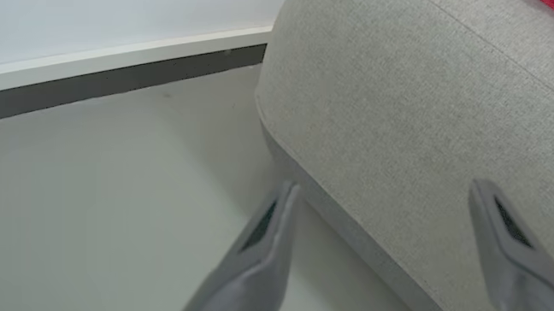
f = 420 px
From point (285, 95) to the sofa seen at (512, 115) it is 9.3 in.
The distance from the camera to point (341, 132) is 15.6 in.
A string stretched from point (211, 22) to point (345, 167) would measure 14.0 in.
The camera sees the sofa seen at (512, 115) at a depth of 11.1 in.
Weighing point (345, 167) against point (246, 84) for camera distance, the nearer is point (345, 167).
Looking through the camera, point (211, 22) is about 25.5 in away.
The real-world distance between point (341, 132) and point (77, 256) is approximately 11.4 in.
